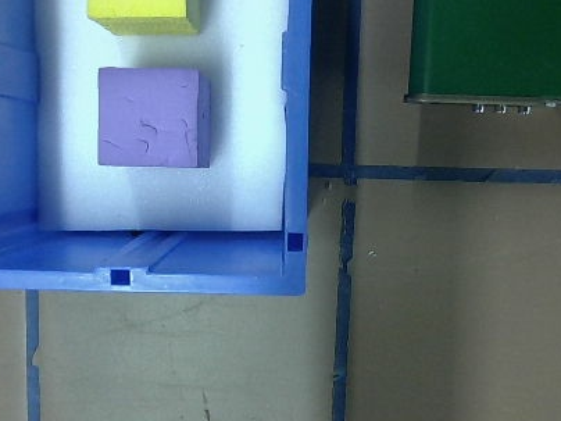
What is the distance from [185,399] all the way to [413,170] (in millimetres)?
250

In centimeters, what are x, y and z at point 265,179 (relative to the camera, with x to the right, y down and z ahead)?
(-1.0, -2.1, 44.8)

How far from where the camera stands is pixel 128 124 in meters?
0.386

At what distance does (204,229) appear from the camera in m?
0.451

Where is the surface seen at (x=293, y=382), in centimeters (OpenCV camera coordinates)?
(1.0, 13.5, 49.8)

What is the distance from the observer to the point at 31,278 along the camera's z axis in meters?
0.352

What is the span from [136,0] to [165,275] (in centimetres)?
16.3

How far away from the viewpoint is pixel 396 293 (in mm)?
487

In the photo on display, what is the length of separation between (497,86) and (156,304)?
0.952ft

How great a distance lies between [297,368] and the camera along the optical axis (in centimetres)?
49.6

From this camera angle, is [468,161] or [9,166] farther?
[468,161]

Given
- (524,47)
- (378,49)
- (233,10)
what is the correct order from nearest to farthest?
(524,47) → (233,10) → (378,49)

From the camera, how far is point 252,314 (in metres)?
0.493

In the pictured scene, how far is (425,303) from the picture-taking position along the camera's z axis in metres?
0.487

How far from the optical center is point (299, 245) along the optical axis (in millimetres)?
347

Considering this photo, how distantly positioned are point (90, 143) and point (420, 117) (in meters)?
0.236

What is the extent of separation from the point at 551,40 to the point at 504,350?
0.230 metres

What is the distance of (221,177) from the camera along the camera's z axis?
0.448 metres

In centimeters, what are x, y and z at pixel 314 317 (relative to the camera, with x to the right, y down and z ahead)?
(2.6, 8.2, 49.1)

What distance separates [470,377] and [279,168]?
22.0cm

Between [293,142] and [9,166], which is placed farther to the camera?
[9,166]

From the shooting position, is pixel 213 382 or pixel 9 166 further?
pixel 213 382

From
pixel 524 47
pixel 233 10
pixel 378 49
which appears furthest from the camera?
pixel 378 49
